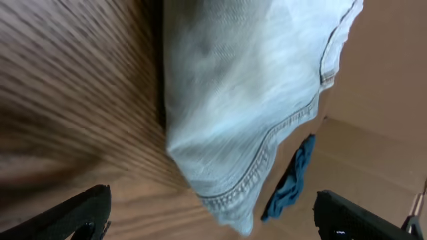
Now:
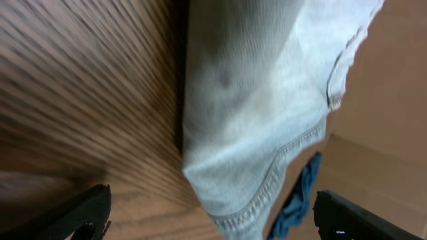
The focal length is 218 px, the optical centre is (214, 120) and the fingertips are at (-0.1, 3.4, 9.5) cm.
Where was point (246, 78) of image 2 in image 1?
[227, 44]
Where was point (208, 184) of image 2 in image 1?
[195, 163]
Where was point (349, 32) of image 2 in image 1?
[344, 5]
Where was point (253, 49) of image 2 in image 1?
[233, 11]
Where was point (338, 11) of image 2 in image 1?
out of view
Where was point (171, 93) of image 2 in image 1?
[150, 66]
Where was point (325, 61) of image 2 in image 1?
[318, 36]
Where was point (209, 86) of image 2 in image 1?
[187, 53]
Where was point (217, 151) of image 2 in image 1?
[203, 128]
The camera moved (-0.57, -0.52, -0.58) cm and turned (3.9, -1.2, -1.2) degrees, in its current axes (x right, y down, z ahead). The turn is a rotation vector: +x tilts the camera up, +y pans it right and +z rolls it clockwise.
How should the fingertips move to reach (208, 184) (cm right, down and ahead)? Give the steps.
In image 1: (195, 163)
Lens distortion: small
With the camera's turn undone = (195, 163) rotated by (-3.9, 1.2, 1.2) degrees = (198, 178)
Shift in x = 198 - 208 = -10 px
Pixels from centre = 198 - 214 = -16 px
Depth = (focal length × move right - pixels from centre × move ahead) / shift = (218 × (-0.57) - (-16) × (-0.58)) / (-10) = (-124.26 - 9.28) / (-10) = -133.54 / (-10) = 13.4 cm
Right of the camera = (x - centre x) × depth / focal length = (208 - 214) × 13.4 / 218 = -0.4 cm
Down from the camera = (y - centre y) × depth / focal length = (184 - 120) × 13.4 / 218 = 3.9 cm
From the fingertips = (right, down, depth) - fingertips = (-0.4, 3.9, 13.4) - (-0.1, 3.4, 9.5) = (-0.3, 0.5, 3.9) cm
Between the fingers? no
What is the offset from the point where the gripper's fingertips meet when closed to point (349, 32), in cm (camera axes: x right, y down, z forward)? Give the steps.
In image 1: (344, 5)
Lens distortion: small
With the camera's turn undone = (344, 5) rotated by (-3.9, 1.2, 1.2) degrees = (348, 25)
Shift in y = 25 - 32 = -7 px, too small to triangulate
Depth by eye ≈ 20.6 cm
Right of the camera ≈ 13.0 cm
Down from the camera ≈ -8.5 cm
From the fingertips = (right, down, depth) - fingertips = (13.0, -8.5, 20.6) - (-0.1, 3.4, 9.5) = (13.1, -11.9, 11.1) cm
Between the fingers? no
